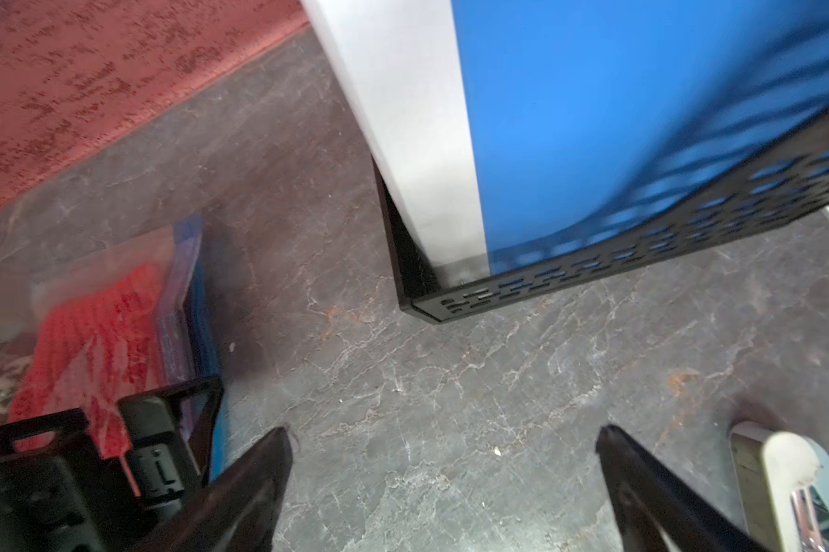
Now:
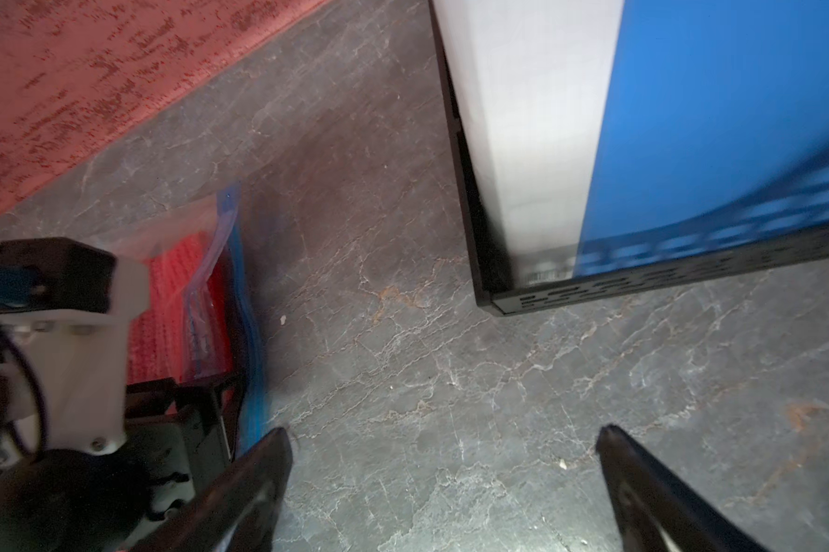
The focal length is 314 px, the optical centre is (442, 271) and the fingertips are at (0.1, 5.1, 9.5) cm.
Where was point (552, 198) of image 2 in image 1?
[454, 214]
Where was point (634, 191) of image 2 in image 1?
[517, 206]
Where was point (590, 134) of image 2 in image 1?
[467, 161]
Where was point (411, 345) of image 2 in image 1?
[358, 358]
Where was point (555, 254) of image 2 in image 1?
[470, 263]
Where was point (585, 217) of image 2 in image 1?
[485, 228]
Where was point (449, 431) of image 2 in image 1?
[396, 435]
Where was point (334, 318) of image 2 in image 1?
[283, 340]
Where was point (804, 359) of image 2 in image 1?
[678, 336]
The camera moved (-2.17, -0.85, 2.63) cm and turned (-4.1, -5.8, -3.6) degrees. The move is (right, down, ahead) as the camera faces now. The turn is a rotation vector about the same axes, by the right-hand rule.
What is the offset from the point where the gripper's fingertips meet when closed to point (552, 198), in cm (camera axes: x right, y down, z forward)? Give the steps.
Match in image 1: (454, 214)
Lens distortion: small
Without the rotation = (454, 214) rotated by (4.1, 5.8, 3.6) degrees = (491, 192)
Parallax in x = 491 - 552 = -61 px
Pixels from centre = 491 - 442 = 49 px
Depth = (focal length × move right - pixels from centre × move ahead) / parallax = (314 × (-2.17) - 49 × 2.63) / (-61) = (-681.38 - 128.87) / (-61) = -810.25 / (-61) = 13.3 cm
Right of the camera ≈ 4.7 cm
Down from the camera ≈ -2.9 cm
Offset = (right, down, depth) - fingertips = (4.7, -2.9, 13.3) - (0.1, 5.1, 9.5) = (4.6, -8.0, 3.8) cm
Would the fingertips close on that exact spot? no
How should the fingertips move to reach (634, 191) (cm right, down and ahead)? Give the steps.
Match in image 1: (517, 206)
Lens distortion: small
Without the rotation = (517, 206) rotated by (4.1, 5.8, 3.6) degrees = (558, 186)
Parallax in x = 558 - 634 = -76 px
Pixels from centre = 558 - 442 = 116 px
Depth = (focal length × move right - pixels from centre × move ahead) / parallax = (314 × (-2.17) - 116 × 2.63) / (-76) = (-681.38 - 305.08) / (-76) = -986.46 / (-76) = 13.0 cm
Right of the camera ≈ 8.0 cm
Down from the camera ≈ -3.1 cm
Offset = (right, down, depth) - fingertips = (8.0, -3.1, 13.0) - (0.1, 5.1, 9.5) = (7.9, -8.2, 3.5) cm
Would the fingertips close on that exact spot? no
